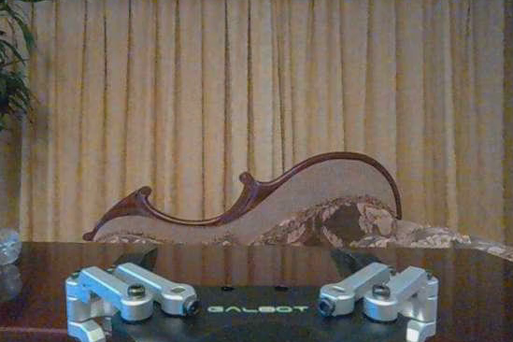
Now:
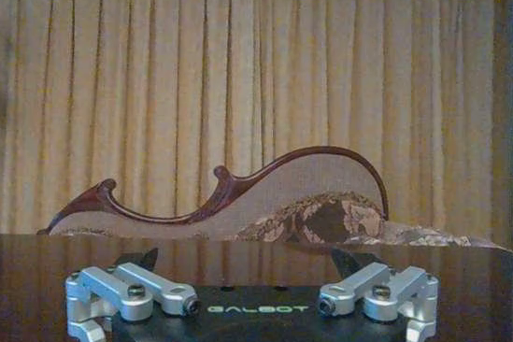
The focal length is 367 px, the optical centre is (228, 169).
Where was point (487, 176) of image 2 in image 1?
[499, 174]
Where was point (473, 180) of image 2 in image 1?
[485, 178]
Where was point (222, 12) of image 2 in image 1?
[242, 27]
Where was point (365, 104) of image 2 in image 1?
[379, 108]
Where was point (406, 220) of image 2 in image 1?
[419, 220]
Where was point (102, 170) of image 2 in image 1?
[135, 176]
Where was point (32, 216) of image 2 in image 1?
[73, 220]
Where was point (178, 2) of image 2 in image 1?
[201, 19]
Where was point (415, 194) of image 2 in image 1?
[429, 193]
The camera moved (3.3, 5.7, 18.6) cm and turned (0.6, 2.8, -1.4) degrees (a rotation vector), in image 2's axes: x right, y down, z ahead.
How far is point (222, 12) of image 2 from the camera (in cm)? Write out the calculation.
In image 1: (242, 27)
Lens distortion: small
Without the rotation = (242, 27) rotated by (-0.6, -2.8, 1.4) degrees = (227, 32)
Shift in y = 32 − 12 = 20 px
Pixels from centre = 32 − 169 = -137 px
Depth = (focal length × move down − pixels from centre × move ahead) / shift = (367 × 5.7 − (-137) × 18.6) / 20 = (2091.9 − (-2548.2)) / 20 = 4640.1 / 20 = 232.0 cm
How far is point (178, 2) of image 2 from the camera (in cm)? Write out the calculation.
In image 1: (201, 19)
Lens distortion: small
Without the rotation = (201, 19) rotated by (-0.6, -2.8, 1.4) degrees = (187, 22)
Shift in y = 22 − 2 = 20 px
Pixels from centre = 22 − 169 = -147 px
Depth = (focal length × move down − pixels from centre × move ahead) / shift = (367 × 5.7 − (-147) × 18.6) / 20 = (2091.9 − (-2734.2)) / 20 = 4826.1 / 20 = 241.3 cm
